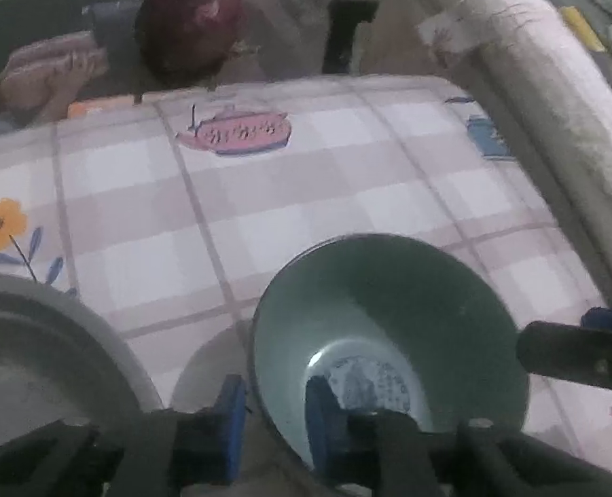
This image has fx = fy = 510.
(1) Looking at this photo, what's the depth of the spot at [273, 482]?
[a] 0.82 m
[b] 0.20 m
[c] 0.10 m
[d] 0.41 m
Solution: b
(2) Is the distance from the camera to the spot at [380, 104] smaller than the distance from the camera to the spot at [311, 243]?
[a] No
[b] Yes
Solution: a
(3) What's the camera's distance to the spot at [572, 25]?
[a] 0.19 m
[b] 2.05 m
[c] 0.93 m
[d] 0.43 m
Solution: d
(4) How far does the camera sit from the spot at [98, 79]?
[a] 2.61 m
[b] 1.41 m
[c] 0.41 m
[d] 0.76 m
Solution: c
